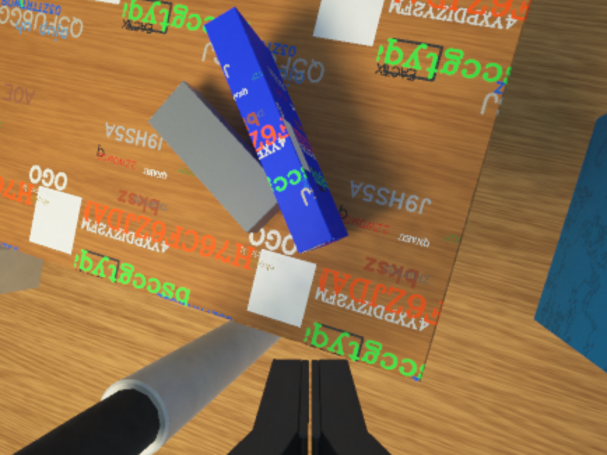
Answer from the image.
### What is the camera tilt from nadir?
approx. 13°

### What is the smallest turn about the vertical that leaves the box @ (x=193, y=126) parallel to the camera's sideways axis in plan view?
approx. 47°

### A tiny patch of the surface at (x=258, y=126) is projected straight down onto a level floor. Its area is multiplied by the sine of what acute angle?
approx. 90°

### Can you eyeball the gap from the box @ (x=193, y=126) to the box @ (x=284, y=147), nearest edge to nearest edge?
approx. 0.2 in

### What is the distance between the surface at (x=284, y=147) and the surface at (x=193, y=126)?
approx. 5.4 in

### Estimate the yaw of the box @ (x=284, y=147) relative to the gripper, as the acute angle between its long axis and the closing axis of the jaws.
approx. 66°

